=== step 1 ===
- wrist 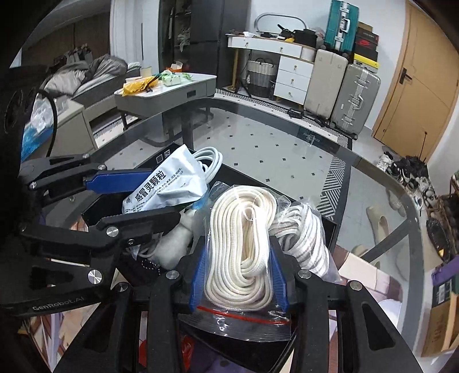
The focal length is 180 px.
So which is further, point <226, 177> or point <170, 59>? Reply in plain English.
From the camera's viewpoint, the farther of point <226, 177> and point <170, 59> is point <170, 59>.

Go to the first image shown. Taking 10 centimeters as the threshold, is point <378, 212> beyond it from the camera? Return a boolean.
True

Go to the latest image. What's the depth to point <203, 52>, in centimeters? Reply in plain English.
The distance between the lens and point <203, 52> is 157.8 centimeters.

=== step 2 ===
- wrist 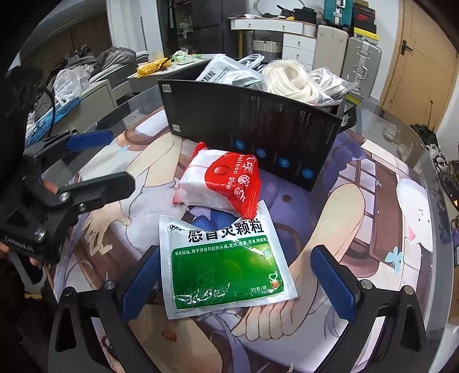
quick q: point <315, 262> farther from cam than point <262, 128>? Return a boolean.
False

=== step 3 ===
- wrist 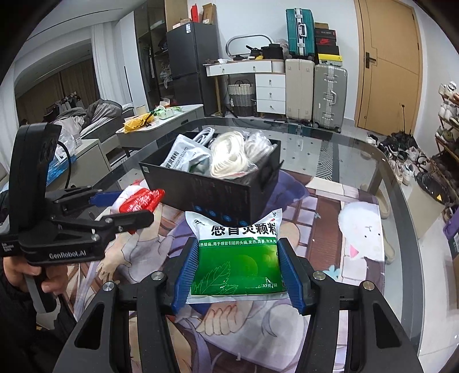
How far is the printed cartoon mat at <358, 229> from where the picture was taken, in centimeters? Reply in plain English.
The depth of the printed cartoon mat at <358, 229> is 19.9 centimeters.

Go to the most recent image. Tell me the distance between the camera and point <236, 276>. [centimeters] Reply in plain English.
Point <236, 276> is at a depth of 10.6 centimeters.

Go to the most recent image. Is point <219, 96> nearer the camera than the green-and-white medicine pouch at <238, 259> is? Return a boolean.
False

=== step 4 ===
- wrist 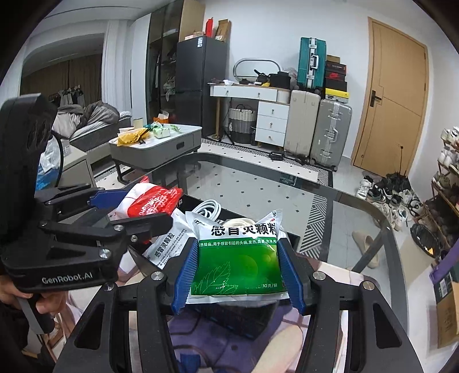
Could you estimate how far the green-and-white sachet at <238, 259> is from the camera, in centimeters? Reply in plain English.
The distance from the camera to the green-and-white sachet at <238, 259> comes out to 11.0 centimeters.

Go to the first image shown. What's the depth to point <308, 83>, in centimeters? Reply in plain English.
Seen from the camera, point <308, 83> lies at a depth of 135.6 centimeters.

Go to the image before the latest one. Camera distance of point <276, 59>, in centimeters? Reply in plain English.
Point <276, 59> lies at roughly 140.2 centimeters from the camera.

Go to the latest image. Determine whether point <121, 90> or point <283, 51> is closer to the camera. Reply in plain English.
Between point <121, 90> and point <283, 51>, the one more in the foreground is point <283, 51>.

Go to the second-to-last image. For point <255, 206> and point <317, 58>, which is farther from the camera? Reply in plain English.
Of point <255, 206> and point <317, 58>, the one sitting further away is point <317, 58>.

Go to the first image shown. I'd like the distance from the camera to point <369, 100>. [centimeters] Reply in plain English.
The range from the camera to point <369, 100> is 106.5 centimeters.

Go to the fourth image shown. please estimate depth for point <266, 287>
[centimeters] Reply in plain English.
From the lens, point <266, 287> is about 10.3 centimeters away.

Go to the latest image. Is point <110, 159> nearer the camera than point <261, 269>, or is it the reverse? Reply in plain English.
The nearer to the camera, of point <110, 159> and point <261, 269>, is point <261, 269>.

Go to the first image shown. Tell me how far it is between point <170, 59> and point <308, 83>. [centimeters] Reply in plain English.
In the real scene, point <170, 59> and point <308, 83> are separated by 207.1 centimeters, point to point.

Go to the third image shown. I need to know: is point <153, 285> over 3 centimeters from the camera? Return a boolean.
True

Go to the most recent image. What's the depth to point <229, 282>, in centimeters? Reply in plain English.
The camera sees point <229, 282> at a depth of 10.5 centimeters.

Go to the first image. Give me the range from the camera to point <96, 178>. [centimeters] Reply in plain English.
Point <96, 178> has a depth from the camera of 9.7 centimeters.

